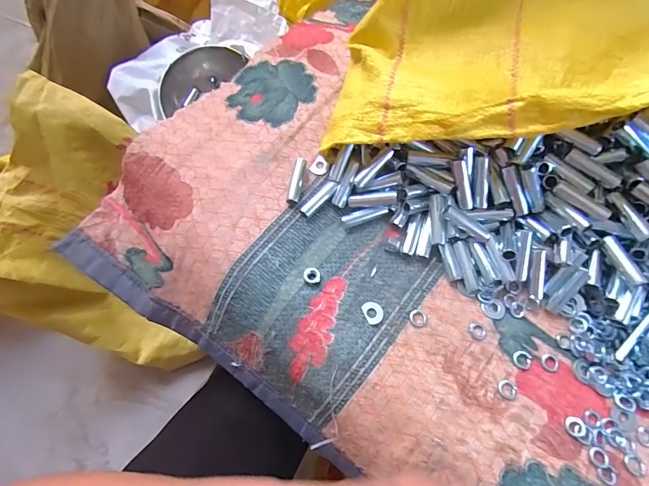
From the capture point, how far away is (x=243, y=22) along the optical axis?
0.57 metres

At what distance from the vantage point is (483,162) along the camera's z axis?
309 mm

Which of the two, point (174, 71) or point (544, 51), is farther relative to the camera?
point (174, 71)

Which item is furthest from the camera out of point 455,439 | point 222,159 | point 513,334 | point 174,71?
point 174,71

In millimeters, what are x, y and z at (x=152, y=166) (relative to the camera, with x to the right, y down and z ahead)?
(-158, -70, 347)

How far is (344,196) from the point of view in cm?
33.0

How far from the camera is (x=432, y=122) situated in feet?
0.89

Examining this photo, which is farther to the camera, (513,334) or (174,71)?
(174,71)

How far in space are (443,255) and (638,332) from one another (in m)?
0.15

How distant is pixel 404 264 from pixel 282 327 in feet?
0.38

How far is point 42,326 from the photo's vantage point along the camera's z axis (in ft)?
1.98

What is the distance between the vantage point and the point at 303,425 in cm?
33.4

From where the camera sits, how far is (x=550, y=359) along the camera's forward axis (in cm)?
29.9

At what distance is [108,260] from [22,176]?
0.37m

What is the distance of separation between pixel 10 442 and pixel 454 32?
918mm

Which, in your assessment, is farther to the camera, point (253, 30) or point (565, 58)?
point (253, 30)

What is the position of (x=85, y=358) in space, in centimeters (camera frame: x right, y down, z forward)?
(-45.5, 22.0, 72.0)

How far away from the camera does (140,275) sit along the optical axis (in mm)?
347

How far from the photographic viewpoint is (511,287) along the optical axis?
32.0 cm

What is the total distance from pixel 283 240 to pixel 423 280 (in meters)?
0.12

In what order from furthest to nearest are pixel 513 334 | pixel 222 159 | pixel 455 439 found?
1. pixel 222 159
2. pixel 513 334
3. pixel 455 439

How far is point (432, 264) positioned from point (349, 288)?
0.08 meters

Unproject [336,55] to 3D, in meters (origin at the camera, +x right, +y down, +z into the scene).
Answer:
(0.012, -0.194, 0.392)
